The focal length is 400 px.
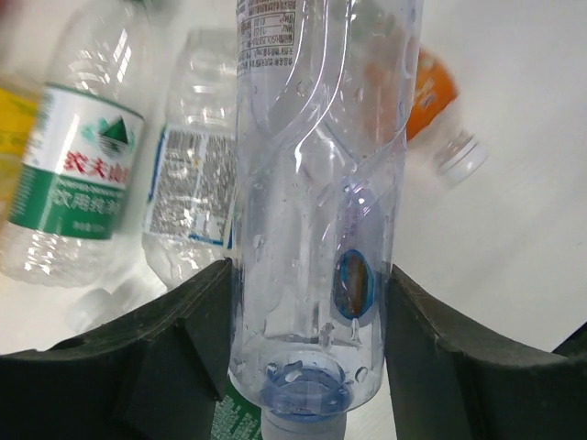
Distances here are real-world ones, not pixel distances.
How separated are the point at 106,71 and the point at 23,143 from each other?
76 millimetres

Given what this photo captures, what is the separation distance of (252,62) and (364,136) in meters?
0.038

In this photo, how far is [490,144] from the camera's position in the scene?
0.302 m

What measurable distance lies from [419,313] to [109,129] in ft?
0.799

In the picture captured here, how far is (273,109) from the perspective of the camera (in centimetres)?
11.4

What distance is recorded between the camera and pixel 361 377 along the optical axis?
0.125 meters

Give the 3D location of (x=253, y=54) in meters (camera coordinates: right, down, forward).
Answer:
(-0.011, -0.047, 0.114)

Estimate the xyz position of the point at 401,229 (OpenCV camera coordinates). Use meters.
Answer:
(0.084, 0.008, 0.305)

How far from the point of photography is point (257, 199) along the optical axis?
11.9cm

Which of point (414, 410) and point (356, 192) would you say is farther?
point (356, 192)

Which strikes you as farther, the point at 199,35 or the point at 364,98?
the point at 199,35

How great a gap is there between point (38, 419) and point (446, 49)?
336mm

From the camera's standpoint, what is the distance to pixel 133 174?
0.318 meters

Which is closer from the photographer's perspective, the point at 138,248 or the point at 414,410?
the point at 414,410

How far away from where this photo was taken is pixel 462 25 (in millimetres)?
305

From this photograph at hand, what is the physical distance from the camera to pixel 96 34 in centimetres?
28.1

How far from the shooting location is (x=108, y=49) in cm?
28.3
